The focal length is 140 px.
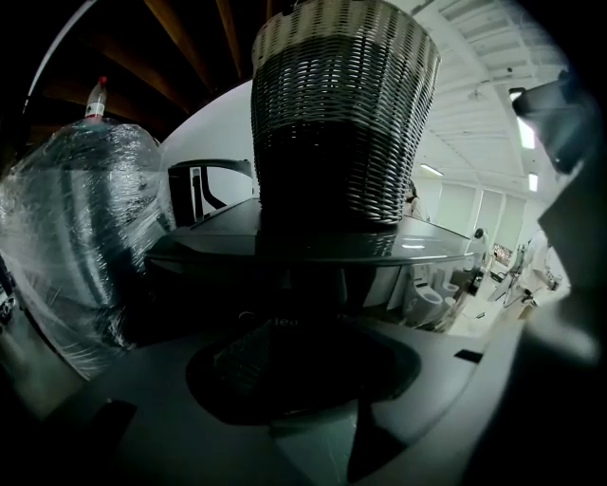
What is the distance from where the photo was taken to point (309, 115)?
15.4 cm

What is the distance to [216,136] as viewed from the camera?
1.08 m

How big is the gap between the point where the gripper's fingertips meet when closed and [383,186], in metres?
0.20

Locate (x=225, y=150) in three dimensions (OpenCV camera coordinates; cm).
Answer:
(-75.5, -91.1, 114.5)

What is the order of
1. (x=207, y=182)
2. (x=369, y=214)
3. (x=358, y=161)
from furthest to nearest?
(x=207, y=182) → (x=369, y=214) → (x=358, y=161)

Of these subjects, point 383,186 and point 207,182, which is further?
point 207,182

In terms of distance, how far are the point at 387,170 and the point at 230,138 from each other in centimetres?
154.7

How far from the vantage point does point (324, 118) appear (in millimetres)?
152

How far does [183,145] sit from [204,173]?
87.7cm

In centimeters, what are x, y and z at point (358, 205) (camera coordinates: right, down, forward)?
(8.2, -5.6, 19.6)

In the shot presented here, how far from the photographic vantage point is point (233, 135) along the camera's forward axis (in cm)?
110.9

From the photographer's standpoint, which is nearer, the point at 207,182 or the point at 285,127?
the point at 285,127

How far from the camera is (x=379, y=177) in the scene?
184 millimetres

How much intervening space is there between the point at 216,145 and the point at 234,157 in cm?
24.0

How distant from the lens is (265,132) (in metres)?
0.20

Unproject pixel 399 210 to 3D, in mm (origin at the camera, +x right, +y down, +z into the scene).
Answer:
(171, -59, 220)

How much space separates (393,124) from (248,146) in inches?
55.78

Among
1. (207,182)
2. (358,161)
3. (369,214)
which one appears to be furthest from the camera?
(207,182)

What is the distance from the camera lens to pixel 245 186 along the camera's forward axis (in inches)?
39.92

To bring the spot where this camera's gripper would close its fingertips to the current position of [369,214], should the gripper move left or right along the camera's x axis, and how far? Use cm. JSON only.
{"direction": "right", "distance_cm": 9.1}

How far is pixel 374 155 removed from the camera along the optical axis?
0.557 ft

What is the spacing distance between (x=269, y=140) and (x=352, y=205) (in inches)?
6.62

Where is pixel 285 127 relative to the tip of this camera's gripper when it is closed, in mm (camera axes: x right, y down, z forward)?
(-34, -224, 64)

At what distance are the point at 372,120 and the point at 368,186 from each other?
0.10 metres

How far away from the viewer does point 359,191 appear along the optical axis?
189mm
